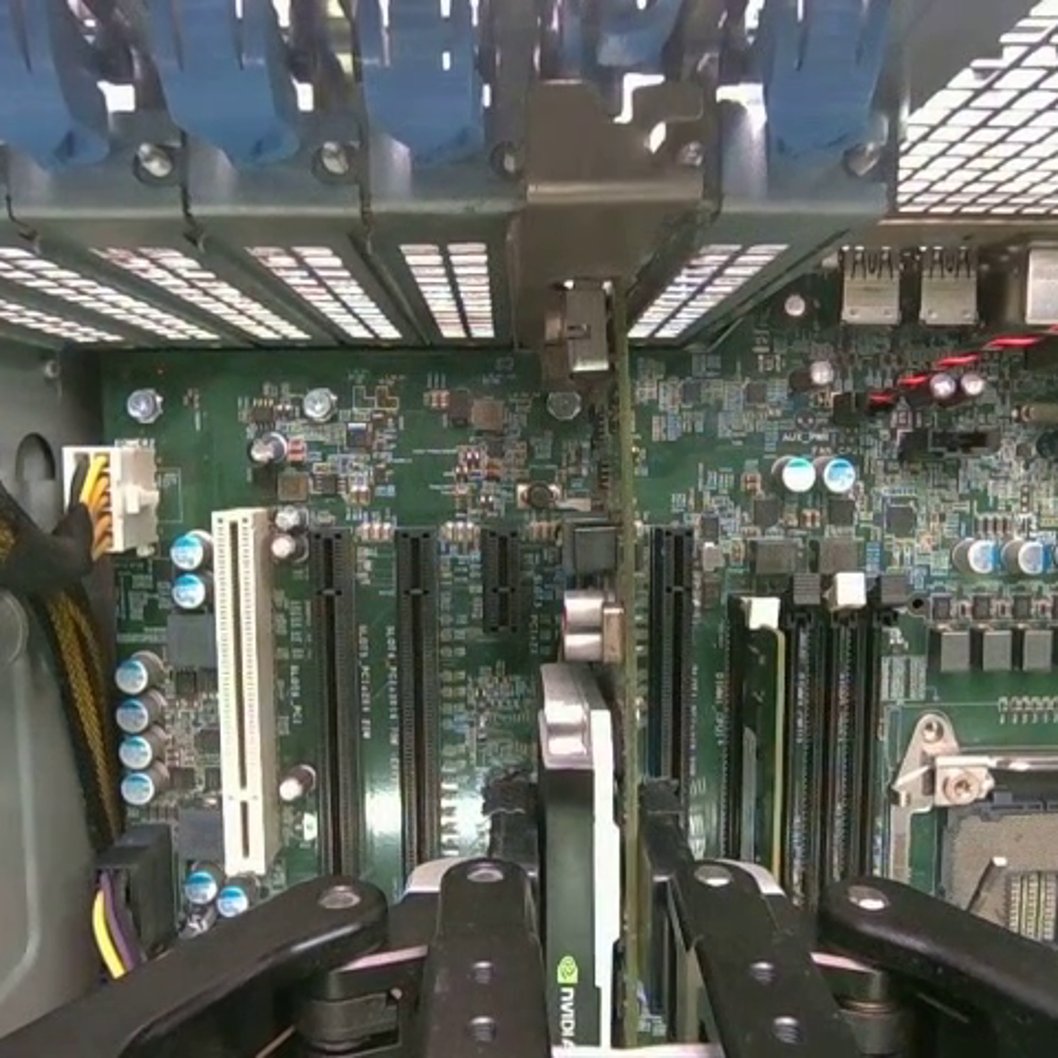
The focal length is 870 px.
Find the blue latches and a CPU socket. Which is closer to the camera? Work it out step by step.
Blue latches: at (230, 65), depth ≈ 8.4 cm
CPU socket: at (1032, 849), depth ≈ 21.9 cm
Compare the depths: 8.4 < 21.9
Closer: blue latches
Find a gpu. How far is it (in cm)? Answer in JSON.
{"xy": [578, 726], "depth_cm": 14.2}
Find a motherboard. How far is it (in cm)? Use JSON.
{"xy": [428, 444], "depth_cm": 21.0}
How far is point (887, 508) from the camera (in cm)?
21.3
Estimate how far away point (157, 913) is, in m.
0.203
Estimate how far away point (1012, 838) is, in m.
0.219
